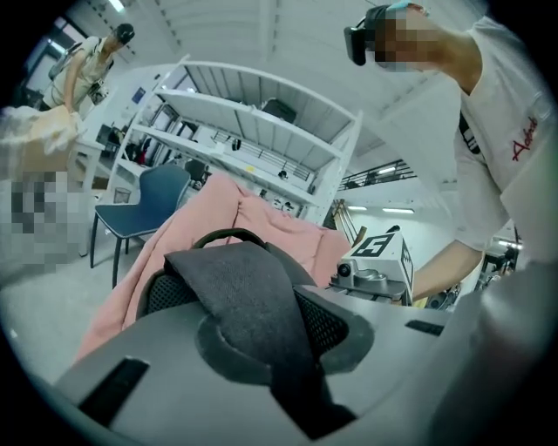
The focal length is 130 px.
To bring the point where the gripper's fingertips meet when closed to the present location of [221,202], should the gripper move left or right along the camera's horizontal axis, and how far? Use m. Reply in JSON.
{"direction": "left", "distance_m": 0.182}

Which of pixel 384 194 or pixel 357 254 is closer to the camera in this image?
pixel 357 254

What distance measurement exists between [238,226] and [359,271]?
1.209 feet

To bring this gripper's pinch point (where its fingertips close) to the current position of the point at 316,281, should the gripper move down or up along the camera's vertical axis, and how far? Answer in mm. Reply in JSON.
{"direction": "down", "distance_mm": 173}

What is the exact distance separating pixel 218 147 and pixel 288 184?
24.39 inches

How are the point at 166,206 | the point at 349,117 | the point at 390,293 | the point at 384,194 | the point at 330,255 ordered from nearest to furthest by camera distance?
the point at 390,293
the point at 330,255
the point at 166,206
the point at 349,117
the point at 384,194

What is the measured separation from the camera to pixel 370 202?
4871 mm

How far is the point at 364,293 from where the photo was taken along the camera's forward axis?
0.122 metres

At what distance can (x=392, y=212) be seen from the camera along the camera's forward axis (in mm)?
4029

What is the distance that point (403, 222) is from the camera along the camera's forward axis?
3595 mm

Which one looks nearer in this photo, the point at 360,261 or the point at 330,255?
the point at 360,261

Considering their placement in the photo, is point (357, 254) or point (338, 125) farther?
point (338, 125)

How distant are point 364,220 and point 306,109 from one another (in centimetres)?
559.0

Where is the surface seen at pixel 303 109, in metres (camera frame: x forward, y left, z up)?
(1.074, -0.236, 1.124)

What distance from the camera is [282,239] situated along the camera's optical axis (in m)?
0.465

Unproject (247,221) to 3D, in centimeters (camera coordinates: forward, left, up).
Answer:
(43.2, 11.0, -0.1)

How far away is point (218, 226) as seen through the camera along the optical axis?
0.336m

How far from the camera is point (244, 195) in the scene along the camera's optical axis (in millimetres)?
482

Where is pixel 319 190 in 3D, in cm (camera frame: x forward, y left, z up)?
(137.4, -42.5, 33.7)

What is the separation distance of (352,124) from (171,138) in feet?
5.025

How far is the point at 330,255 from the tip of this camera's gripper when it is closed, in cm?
47.2

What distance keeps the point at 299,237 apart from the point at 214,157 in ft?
2.695

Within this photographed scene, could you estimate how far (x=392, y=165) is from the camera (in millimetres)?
3666

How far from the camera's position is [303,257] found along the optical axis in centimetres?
48.7

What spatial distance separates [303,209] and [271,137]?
82.9cm

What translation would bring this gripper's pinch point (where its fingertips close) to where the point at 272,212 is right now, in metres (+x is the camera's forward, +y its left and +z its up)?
(0.373, 0.037, 0.088)

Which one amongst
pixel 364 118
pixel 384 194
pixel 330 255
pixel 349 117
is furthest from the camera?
pixel 384 194
